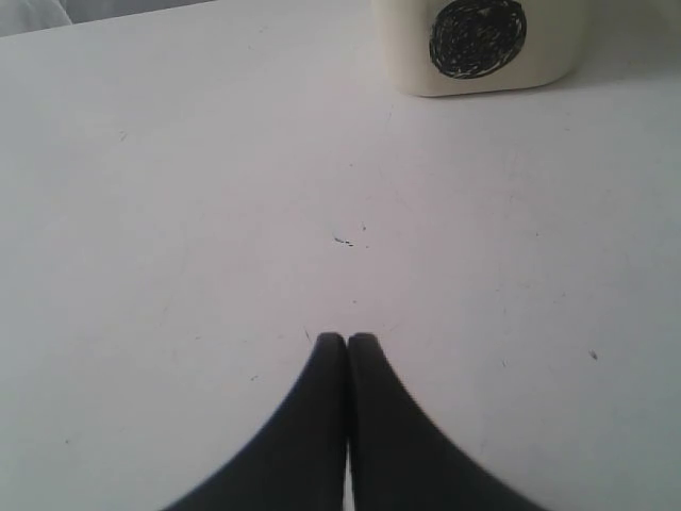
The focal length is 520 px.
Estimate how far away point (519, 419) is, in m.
0.244
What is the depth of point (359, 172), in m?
0.404
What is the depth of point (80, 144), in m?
0.508
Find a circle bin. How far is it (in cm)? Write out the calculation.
Position in the image: (478, 44)
Edges: (384, 47), (581, 47)
Size in pixels = 581 - 384 = 197 px
Real size ≈ 16.1 cm
Depth = focal length · real size / size in pixels = 520 · 16.1 / 197 = 42.5 cm
